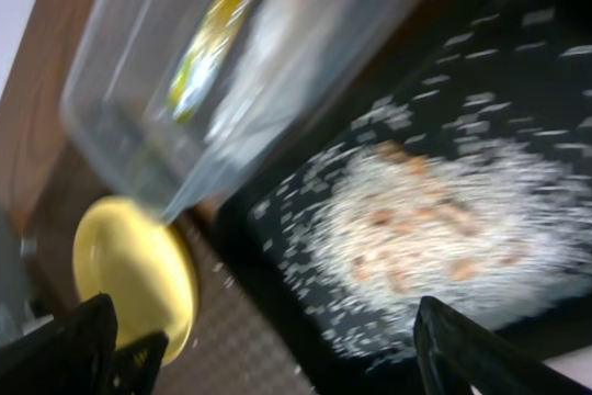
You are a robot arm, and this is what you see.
(1) What's the distance from my viewpoint to the yellow plate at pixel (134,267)?
Solution: 39.6 cm
(2) Relative to where the hand is now, is the black tray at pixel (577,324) left or right?
Solution: right
(3) Should the end effector go left or right so it's aligned with the yellow plate?
Solution: left
(4) Would the black tray remain out ahead of the end effector after it moves 10 cm forward? Answer yes or no.
Solution: no
